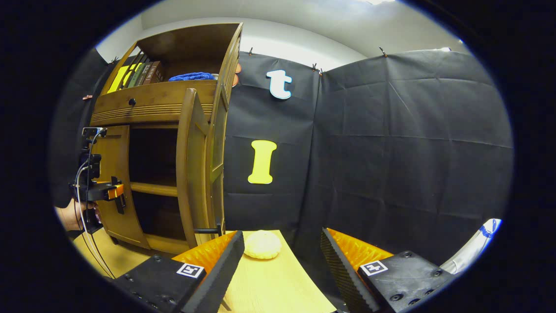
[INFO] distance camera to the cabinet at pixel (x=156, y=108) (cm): 34
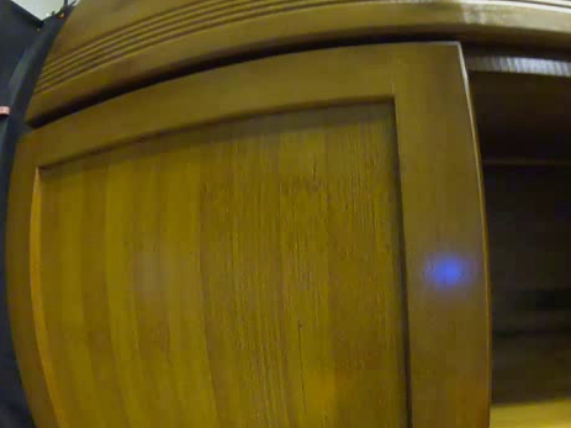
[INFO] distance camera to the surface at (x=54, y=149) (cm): 22
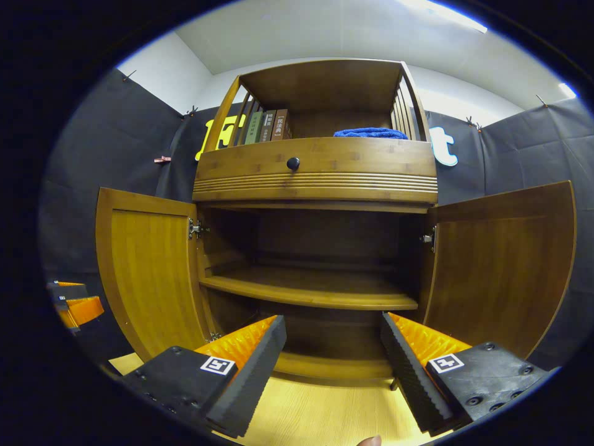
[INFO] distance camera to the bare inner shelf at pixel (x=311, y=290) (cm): 48
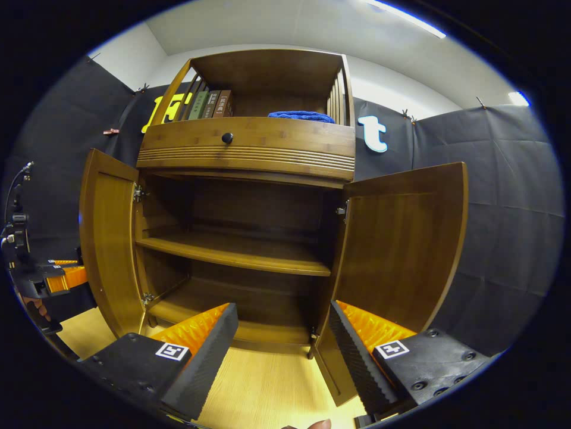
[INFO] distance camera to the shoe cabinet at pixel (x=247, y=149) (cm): 39
